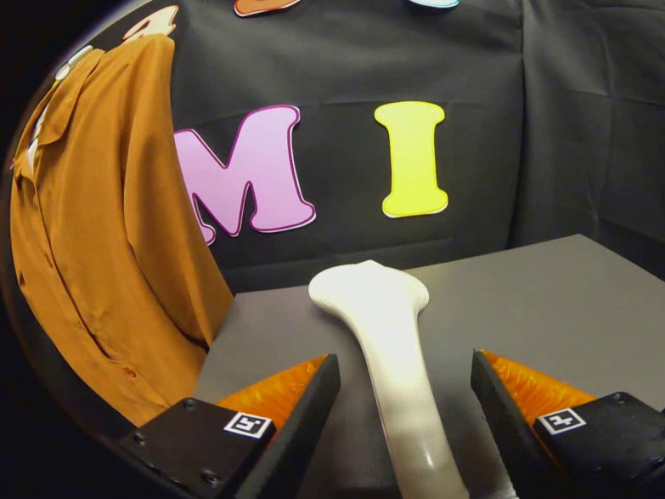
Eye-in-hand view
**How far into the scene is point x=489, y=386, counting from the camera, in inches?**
I'd estimate 3.8 in.

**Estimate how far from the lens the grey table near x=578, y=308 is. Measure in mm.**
About 182 mm from the camera.

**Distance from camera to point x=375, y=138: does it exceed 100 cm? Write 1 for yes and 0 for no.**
0

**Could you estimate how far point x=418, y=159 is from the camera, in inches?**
25.1 in.

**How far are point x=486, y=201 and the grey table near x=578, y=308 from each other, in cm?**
Roughly 61.1 cm.

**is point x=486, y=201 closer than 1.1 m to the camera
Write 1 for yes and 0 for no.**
1

